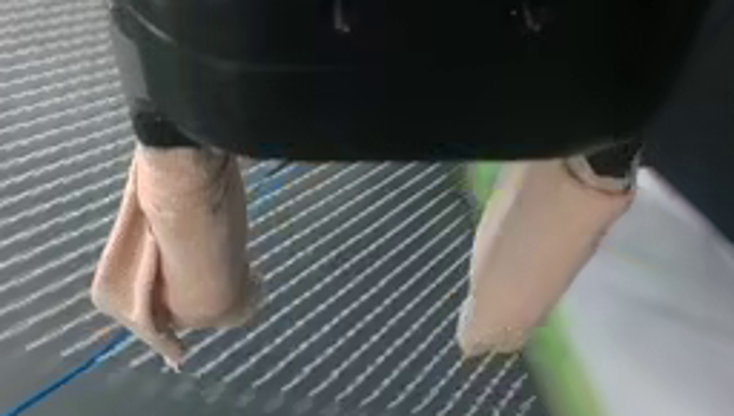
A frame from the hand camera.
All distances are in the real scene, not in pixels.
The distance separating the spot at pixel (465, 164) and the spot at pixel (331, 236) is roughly 24.3 centimeters.
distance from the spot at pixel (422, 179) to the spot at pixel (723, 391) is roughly 32.9 centimeters
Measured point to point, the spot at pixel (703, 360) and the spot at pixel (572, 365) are 18.1 centimeters apart.
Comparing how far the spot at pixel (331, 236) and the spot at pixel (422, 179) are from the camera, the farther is the spot at pixel (422, 179).
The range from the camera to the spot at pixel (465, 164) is 88.4 centimeters.
